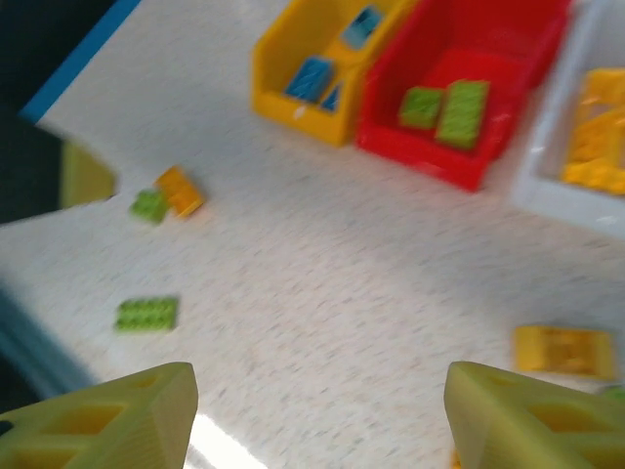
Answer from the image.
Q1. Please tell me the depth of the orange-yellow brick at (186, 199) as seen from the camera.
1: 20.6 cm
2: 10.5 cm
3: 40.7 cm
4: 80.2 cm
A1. 3

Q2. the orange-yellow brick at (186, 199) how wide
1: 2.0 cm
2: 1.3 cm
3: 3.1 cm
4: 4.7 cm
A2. 3

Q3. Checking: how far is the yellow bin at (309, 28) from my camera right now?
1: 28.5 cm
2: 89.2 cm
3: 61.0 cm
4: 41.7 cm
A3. 4

